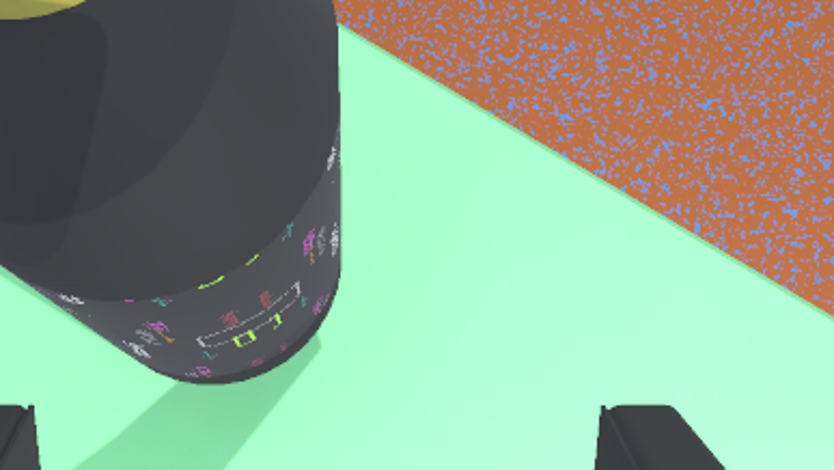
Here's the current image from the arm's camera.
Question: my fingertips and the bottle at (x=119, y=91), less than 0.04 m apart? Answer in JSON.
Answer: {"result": false}

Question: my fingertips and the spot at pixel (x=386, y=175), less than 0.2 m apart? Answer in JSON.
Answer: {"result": true}

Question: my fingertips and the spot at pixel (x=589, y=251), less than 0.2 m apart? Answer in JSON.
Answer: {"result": true}

